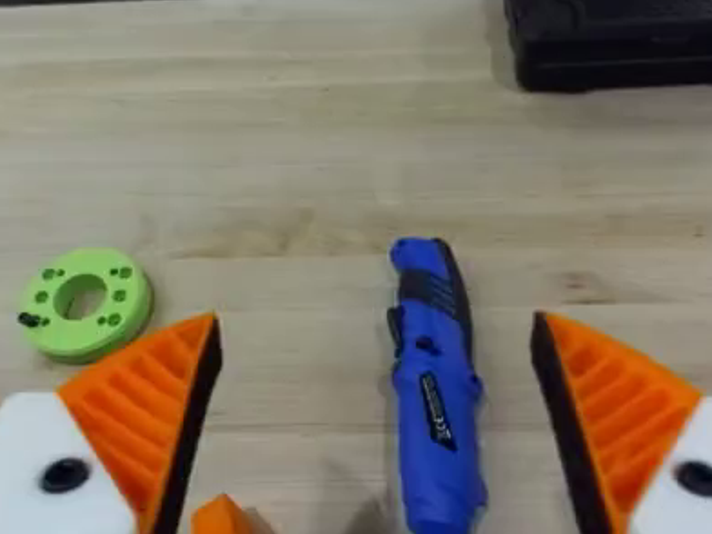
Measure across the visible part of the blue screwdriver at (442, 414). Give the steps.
True size ≈ 4.5 cm
Edges: (401, 418), (475, 411)
Size in pixels = √((475 − 401)² + (418 − 411)²) = 74 px
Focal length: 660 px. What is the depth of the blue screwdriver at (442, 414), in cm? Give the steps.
Depth = focal length × true size ÷ size in pixels = 660 × 4.5 ÷ 74 = 40.1 cm
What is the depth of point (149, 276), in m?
0.501
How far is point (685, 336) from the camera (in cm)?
44.9
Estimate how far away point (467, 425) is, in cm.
39.1
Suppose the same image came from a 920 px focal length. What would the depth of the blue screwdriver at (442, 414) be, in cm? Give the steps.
Depth = focal length × true size ÷ size in pixels = 920 × 4.5 ÷ 74 = 55.9 cm
